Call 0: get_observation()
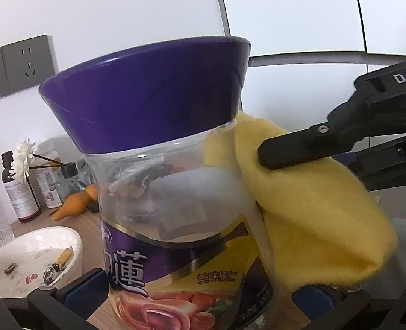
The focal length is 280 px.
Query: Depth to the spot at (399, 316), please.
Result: about 2.4 in
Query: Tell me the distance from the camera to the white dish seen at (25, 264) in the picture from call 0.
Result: about 10.0 in
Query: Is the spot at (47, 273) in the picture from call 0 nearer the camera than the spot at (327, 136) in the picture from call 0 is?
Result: no
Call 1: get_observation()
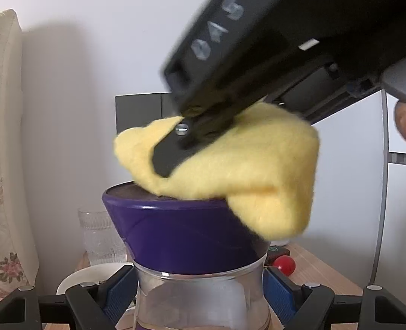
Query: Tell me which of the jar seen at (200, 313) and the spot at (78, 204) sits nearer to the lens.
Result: the jar seen at (200, 313)
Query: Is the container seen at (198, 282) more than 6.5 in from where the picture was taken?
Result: no
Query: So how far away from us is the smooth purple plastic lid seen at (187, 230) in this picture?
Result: about 4.2 in
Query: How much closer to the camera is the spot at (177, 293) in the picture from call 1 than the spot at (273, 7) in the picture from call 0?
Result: 19.3 in
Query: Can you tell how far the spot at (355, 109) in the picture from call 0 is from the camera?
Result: about 5.0 in
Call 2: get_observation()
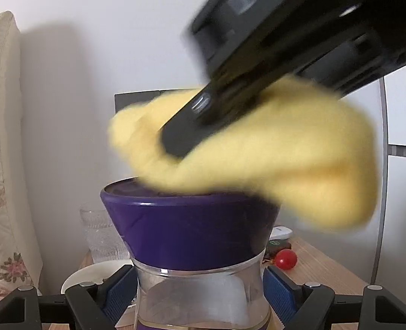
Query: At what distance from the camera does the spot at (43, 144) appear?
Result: about 19.0 in
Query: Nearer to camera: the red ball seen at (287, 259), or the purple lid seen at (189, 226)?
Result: the purple lid
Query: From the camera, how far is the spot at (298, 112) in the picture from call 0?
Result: about 26.1 in
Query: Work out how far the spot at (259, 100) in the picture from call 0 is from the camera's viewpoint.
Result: about 28.7 in
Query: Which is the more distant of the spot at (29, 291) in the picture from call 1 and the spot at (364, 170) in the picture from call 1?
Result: the spot at (364, 170) in the picture from call 1
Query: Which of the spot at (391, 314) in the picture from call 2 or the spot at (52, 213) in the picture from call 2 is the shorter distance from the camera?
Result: the spot at (391, 314) in the picture from call 2
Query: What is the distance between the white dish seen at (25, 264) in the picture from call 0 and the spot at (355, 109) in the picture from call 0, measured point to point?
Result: about 12.9 in
